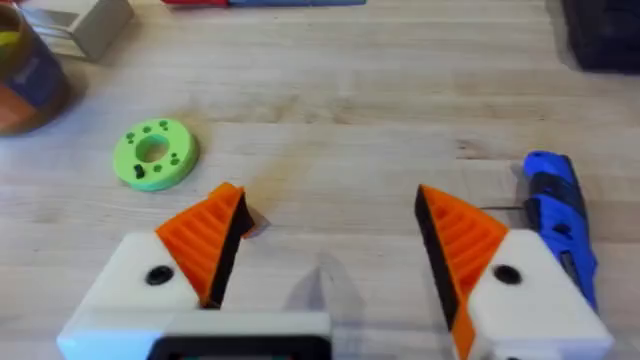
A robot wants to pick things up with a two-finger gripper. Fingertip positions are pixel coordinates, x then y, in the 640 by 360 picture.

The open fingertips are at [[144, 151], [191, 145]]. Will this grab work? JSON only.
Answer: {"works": false, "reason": "too_narrow"}

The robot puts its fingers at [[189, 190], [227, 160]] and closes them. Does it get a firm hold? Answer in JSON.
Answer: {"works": false, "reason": "misses"}

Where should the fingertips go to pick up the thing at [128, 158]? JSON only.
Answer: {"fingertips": [[161, 156], [199, 130]]}

